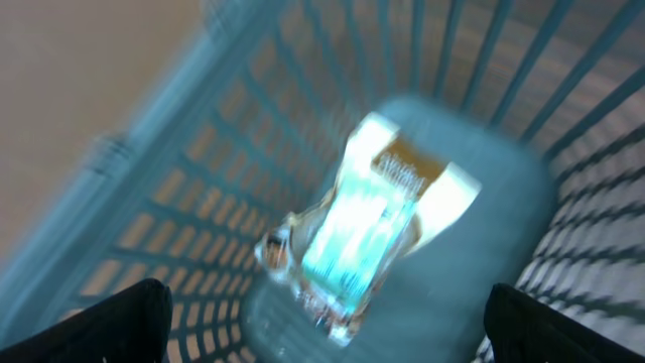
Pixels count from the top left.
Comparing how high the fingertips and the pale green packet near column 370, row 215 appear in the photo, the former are lower.
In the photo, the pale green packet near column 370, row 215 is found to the right of the gripper.
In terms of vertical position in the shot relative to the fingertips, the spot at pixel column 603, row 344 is further down.
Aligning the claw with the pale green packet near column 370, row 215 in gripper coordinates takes 4.9 cm to the right and 10.7 cm down.
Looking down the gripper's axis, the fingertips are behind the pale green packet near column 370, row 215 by 21.8 cm.
